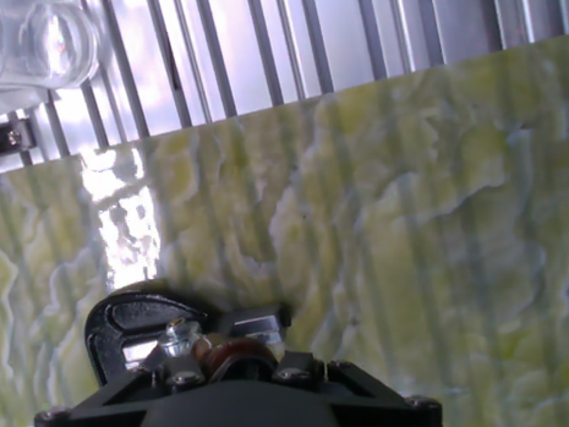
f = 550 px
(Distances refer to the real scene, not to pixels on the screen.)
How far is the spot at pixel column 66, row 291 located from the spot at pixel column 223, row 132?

around 22.2 cm

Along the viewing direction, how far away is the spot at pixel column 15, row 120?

around 48.3 cm

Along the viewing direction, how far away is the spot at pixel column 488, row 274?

around 43.9 cm

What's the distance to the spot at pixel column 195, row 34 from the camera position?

around 43.9 cm

